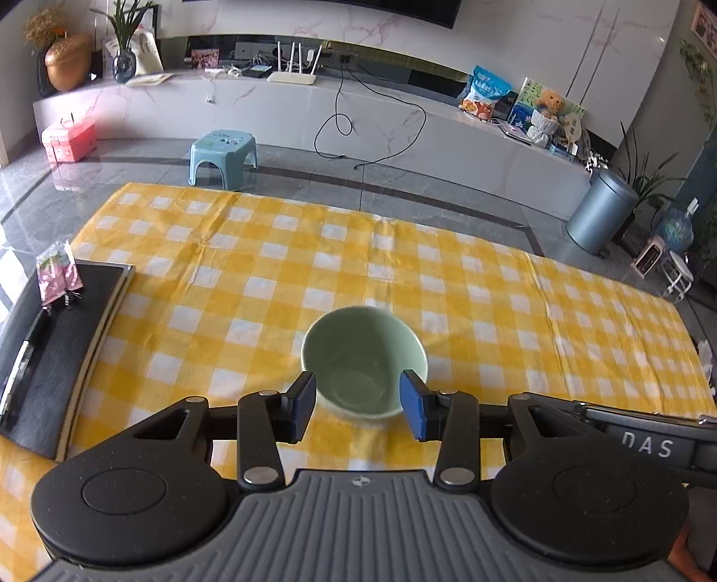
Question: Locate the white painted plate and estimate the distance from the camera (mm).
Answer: This photo doesn't show any white painted plate.

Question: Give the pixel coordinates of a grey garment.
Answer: I don't see the grey garment anywhere in the frame.

Question: Find the yellow checked tablecloth. Give the pixel, then the depth in mm.
Answer: (493, 314), 381 millimeters

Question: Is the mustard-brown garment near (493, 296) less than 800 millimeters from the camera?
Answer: I can't see the mustard-brown garment here.

Question: I need to know: is the grey bin over 2000 millimeters from the camera?
Answer: no

Question: Locate a blue stool and estimate the distance from the camera (mm).
Answer: (223, 157), 986 millimeters

Question: In three-dimensional space, how far apart are the pale green bowl near (364, 358) and the spot at pixel (643, 297) (mm)?
Answer: 637 millimeters

